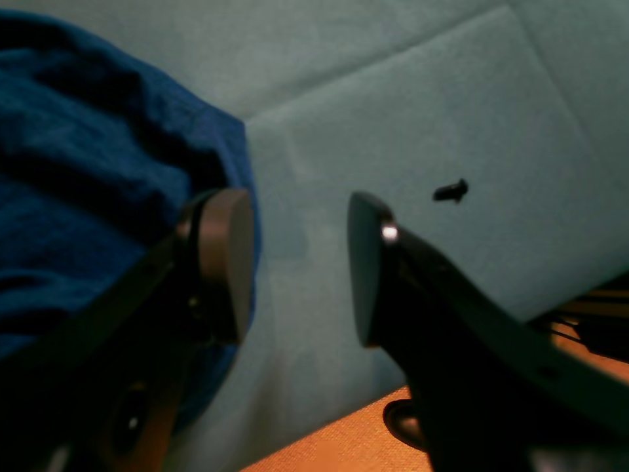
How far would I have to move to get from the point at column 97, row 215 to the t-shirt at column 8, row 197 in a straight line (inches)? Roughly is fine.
Just about 2 in.

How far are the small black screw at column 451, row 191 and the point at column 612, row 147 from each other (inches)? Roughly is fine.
Estimated: 4 in.

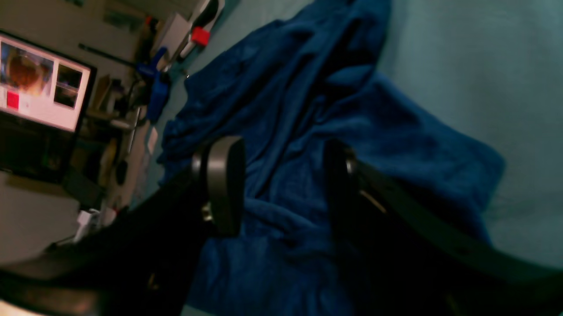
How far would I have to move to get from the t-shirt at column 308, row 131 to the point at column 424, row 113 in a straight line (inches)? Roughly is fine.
Just about 4 in.

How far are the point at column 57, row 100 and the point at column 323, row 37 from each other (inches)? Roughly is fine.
Estimated: 41 in.

